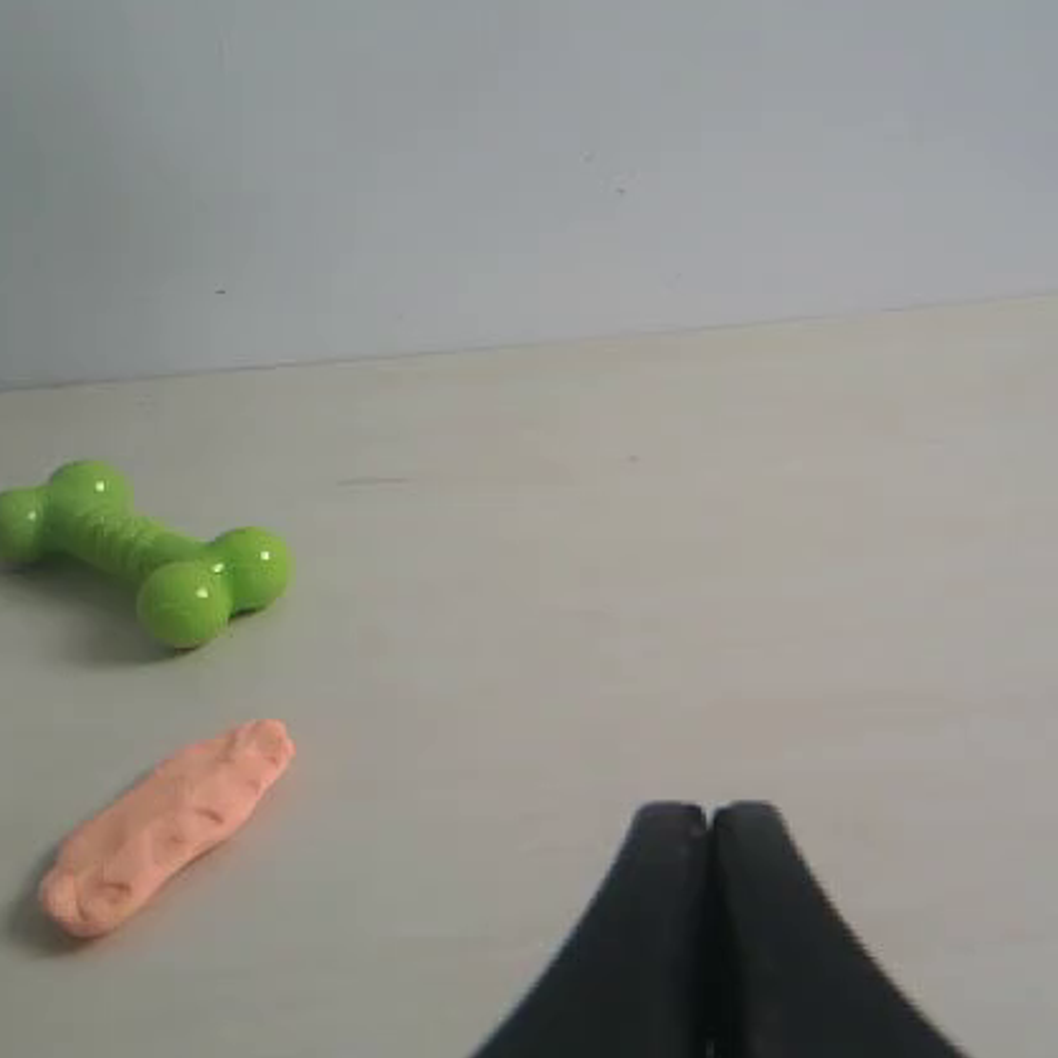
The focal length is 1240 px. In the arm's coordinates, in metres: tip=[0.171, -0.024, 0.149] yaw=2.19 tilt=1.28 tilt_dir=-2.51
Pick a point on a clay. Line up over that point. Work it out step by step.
Clay: at (165, 828)
Where the gripper would land: below the picture
Error right in the picture ~ -0.158 m
Error up in the picture ~ 0.168 m
Picture right, in the arm's axes = (cos(yaw), sin(yaw)) = (cos(2.19), sin(2.19)) = (-0.580, 0.814)
Picture up, in the arm's axes = (-sin(yaw), cos(yaw)) = (-0.814, -0.580)
Move = error right * picture right + error up * picture up = -0.158 * (-0.580, 0.814) + 0.168 * (-0.814, -0.580) = (-0.045, -0.226) m
Target = tip + move = (0.171, -0.024) + (-0.045, -0.226) = (0.126, -0.250) m
Length of the move = sqrt((-0.045)**2 + (-0.226)**2) = 0.230 m
Lined up already (within 0.02 m)? 0.230 >= 0.02, so no
